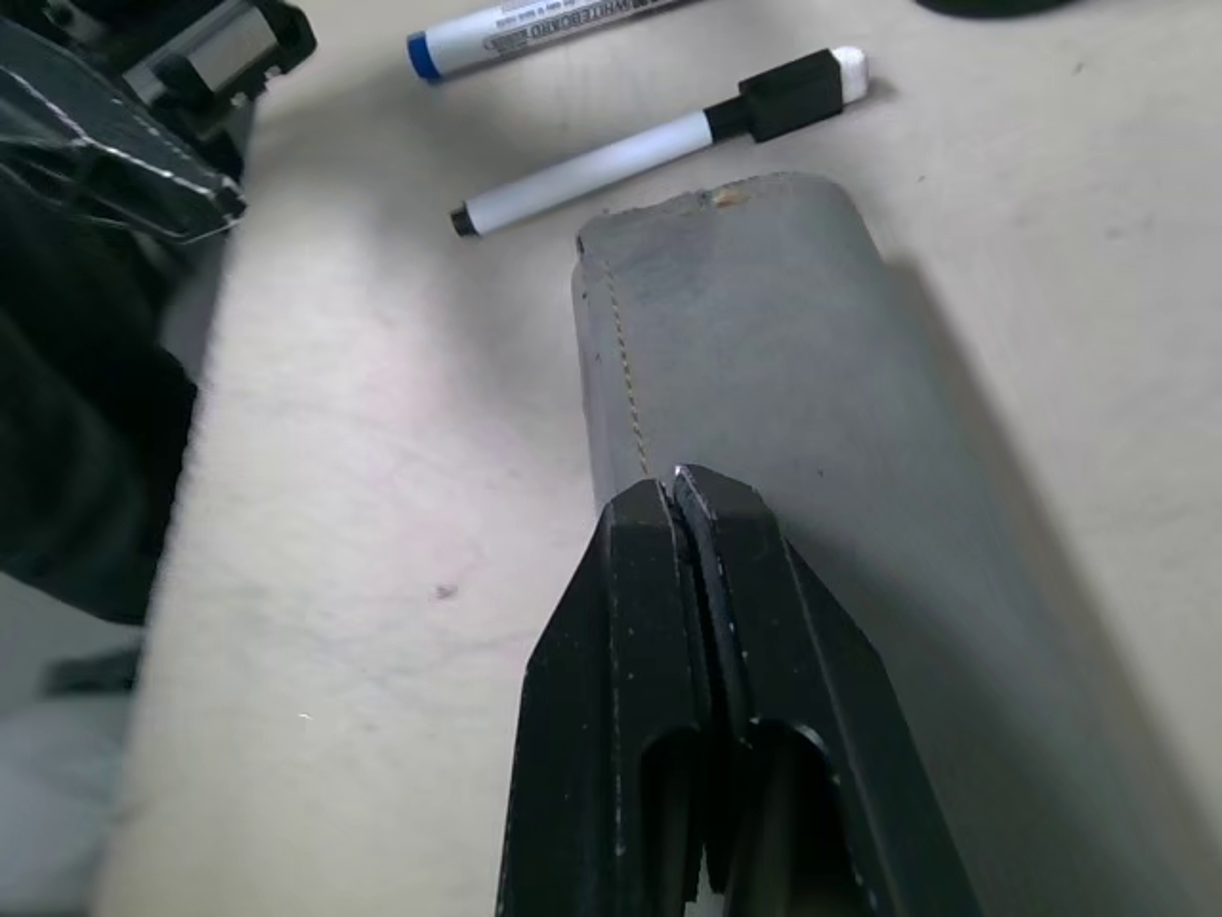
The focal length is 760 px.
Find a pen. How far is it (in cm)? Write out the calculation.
Pixel: (808, 90)
Opposite edges: (455, 225), (867, 68)
Apparent size = √((867 - 455)² + (225 - 68)²) = 441 px
Physical size ≈ 11.3 cm
Distance from the camera = focal length × physical size / apparent size = 760 × 11.3 / 441 = 19.5 cm
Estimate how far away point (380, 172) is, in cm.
24.1
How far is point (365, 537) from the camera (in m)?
0.17
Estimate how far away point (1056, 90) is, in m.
0.18
